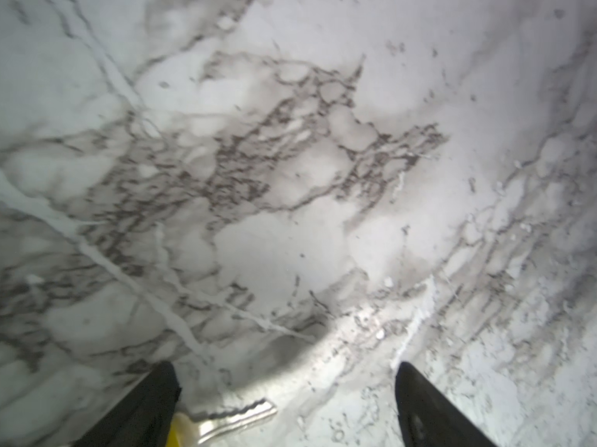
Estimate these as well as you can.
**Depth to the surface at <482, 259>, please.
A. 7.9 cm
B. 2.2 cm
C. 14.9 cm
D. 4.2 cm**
C.

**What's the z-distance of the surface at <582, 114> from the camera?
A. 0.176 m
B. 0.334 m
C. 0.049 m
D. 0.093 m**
A.

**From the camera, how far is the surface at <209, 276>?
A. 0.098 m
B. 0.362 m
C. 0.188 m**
A.

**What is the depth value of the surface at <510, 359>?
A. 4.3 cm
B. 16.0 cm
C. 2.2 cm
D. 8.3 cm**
B.

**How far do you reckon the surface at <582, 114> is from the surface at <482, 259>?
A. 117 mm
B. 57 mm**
A.

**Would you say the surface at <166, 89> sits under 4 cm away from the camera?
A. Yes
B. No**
B.

